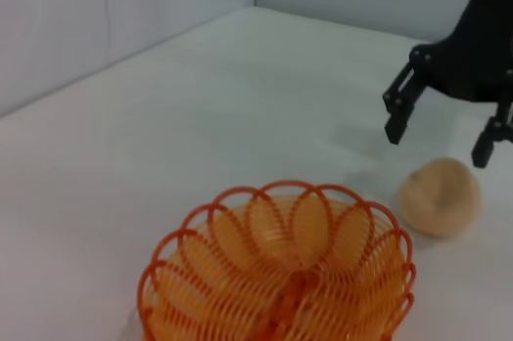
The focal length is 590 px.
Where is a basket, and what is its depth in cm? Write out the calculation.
Location: (278, 278)
Opposite edges: (144, 270), (416, 270)
Span in the image = 416 - 144 = 272 px
Real span ≈ 17.9 cm
Distance = focal length · real span / span in the image = 590 · 17.9 / 272 = 38.8 cm
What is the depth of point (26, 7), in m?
0.529
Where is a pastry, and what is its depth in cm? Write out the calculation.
Location: (440, 196)
Opposite edges: (411, 228), (469, 170)
Span in the image = √((469 - 411)² + (228 - 170)²) = 82 px
Real span ≈ 6.2 cm
Distance = focal length · real span / span in the image = 590 · 6.2 / 82 = 44.6 cm
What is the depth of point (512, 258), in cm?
43.9
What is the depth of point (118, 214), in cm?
42.7
